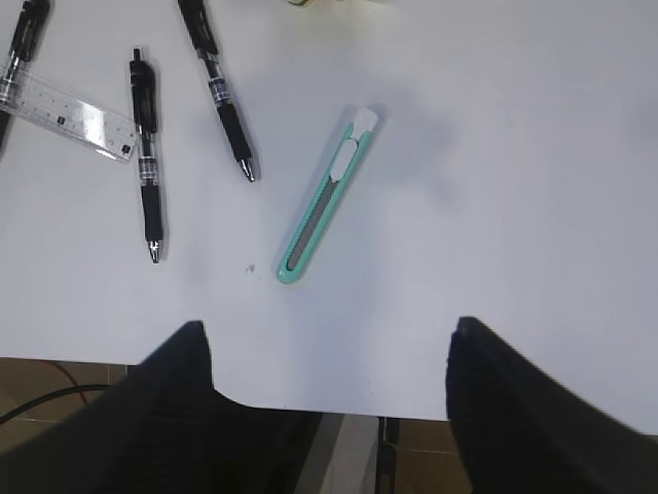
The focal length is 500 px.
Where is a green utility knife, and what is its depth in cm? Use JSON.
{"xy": [357, 136], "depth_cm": 32.6}
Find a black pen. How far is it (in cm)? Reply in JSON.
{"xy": [7, 84], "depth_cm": 36.4}
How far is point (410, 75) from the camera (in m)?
0.33
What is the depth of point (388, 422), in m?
1.03
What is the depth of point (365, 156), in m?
0.34
